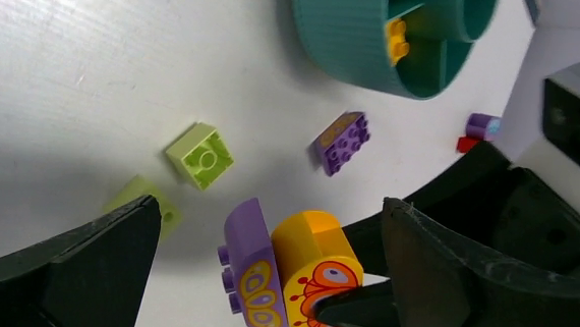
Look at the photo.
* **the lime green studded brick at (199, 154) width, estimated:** 3.5 centimeters
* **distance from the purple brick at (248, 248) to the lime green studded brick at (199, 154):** 10.6 centimeters
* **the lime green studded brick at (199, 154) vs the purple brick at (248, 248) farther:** the lime green studded brick
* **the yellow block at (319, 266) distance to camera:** 17.5 centimeters
